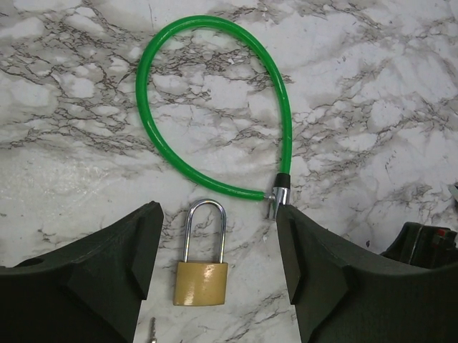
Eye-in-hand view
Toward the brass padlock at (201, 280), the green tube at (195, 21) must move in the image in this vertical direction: down.
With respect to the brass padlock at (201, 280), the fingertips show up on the right side of the frame.
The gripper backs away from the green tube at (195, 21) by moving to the right.
